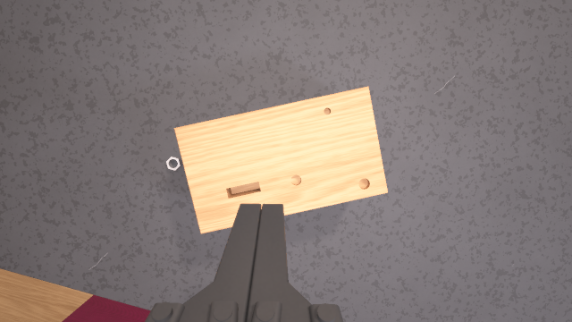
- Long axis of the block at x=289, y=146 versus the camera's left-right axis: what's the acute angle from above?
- 12°
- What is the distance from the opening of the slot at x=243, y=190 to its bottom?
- 1.2 cm
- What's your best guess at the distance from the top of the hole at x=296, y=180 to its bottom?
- 0.3 cm
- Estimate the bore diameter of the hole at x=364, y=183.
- 0.7 cm
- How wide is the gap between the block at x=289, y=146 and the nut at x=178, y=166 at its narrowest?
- 2.0 cm
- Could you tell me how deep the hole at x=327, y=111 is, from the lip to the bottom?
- 0.3 cm
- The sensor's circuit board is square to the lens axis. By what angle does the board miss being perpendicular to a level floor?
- 85°
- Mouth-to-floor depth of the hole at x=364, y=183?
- 0.3 cm
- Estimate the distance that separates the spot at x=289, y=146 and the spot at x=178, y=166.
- 9.8 cm
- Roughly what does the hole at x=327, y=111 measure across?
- 0.4 cm
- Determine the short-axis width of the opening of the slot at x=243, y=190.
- 0.6 cm
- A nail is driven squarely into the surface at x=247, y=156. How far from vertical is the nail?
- 0°
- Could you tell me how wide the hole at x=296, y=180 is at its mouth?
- 0.6 cm
